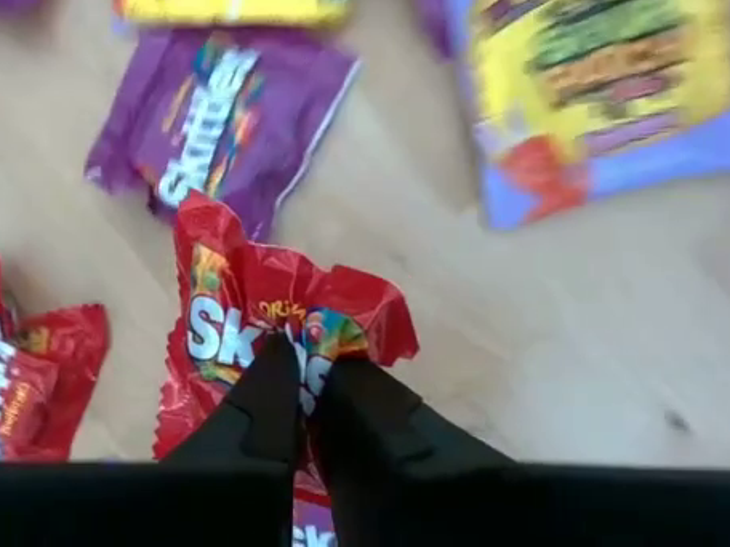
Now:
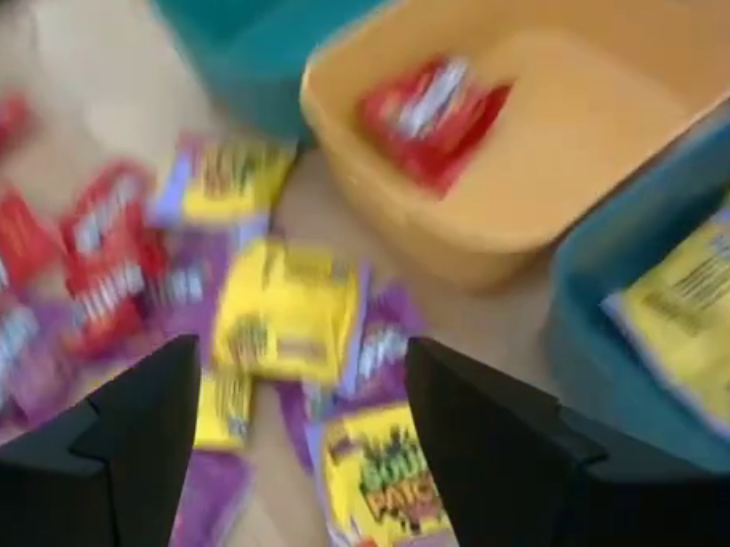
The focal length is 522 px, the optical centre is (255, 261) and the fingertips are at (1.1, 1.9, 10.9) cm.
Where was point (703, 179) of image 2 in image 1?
out of view
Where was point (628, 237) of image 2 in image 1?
out of view
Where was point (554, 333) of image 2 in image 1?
out of view
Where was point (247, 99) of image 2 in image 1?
out of view
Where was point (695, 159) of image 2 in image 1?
out of view
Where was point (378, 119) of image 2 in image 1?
out of view
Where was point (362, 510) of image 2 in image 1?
[528, 97]
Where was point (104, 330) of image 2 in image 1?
out of view
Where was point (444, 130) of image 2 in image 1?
out of view
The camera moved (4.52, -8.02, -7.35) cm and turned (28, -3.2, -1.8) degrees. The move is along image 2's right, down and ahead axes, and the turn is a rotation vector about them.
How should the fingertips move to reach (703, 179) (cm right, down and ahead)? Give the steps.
In image 1: out of view, so can't triangulate
Depth ≈ 23.0 cm
Right of the camera ≈ 20.1 cm
Down from the camera ≈ -3.7 cm
From the fingertips = (right, down, depth) - fingertips = (20.1, -3.7, 23.0) - (1.1, 1.9, 10.9) = (19.0, -5.6, 12.1) cm
Would closing now pinch that exact spot? no
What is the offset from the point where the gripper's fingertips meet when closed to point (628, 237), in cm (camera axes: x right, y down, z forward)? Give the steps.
In image 1: out of view, so can't triangulate
Depth ≈ 23.4 cm
Right of the camera ≈ 17.0 cm
Down from the camera ≈ -1.1 cm
From the fingertips = (right, down, depth) - fingertips = (17.0, -1.1, 23.4) - (1.1, 1.9, 10.9) = (15.9, -3.0, 12.5) cm
Would closing now pinch that exact spot? no
